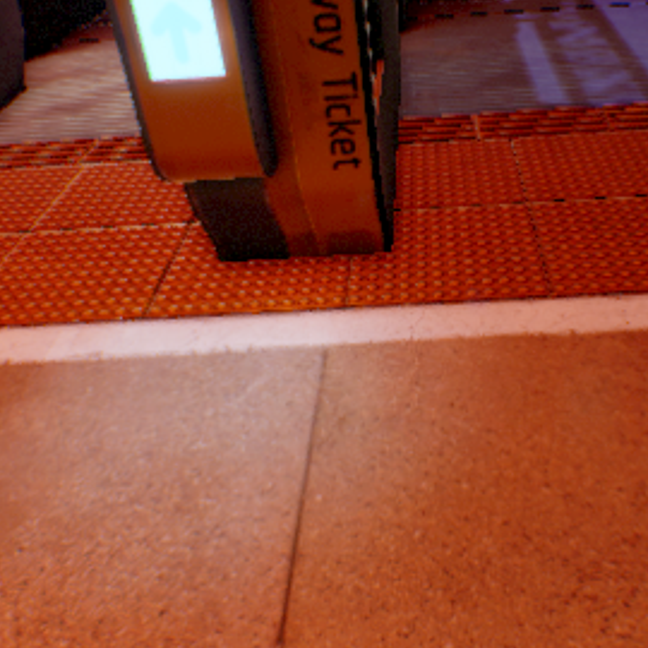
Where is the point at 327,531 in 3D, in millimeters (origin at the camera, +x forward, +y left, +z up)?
(1428, -16, -362)

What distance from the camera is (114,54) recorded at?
4.07m

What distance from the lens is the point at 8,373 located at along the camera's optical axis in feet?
6.39

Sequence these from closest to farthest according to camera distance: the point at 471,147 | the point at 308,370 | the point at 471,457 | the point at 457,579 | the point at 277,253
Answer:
the point at 457,579, the point at 471,457, the point at 308,370, the point at 277,253, the point at 471,147

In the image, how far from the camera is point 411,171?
254cm

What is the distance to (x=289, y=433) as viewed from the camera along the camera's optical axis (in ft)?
5.39

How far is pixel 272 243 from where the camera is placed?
7.07ft

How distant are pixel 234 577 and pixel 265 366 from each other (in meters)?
0.56

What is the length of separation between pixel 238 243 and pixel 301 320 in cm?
35

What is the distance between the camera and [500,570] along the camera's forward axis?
1306mm

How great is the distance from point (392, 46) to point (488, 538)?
6.42ft

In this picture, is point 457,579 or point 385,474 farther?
point 385,474

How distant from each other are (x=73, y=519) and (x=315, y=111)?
0.99 m

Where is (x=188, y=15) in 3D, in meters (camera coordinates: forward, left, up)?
(1.51, 0.26, 0.62)

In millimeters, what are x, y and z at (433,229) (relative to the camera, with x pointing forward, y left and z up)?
(2217, -328, 286)

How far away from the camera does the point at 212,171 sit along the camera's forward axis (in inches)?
68.4

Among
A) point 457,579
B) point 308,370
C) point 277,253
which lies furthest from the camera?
point 277,253

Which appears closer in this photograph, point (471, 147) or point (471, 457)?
point (471, 457)

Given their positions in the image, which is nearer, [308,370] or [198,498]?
[198,498]

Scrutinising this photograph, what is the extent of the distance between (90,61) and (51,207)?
1696 millimetres

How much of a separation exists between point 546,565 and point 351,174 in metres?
1.00

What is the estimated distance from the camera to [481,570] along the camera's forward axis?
4.31ft

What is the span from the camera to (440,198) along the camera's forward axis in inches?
93.2
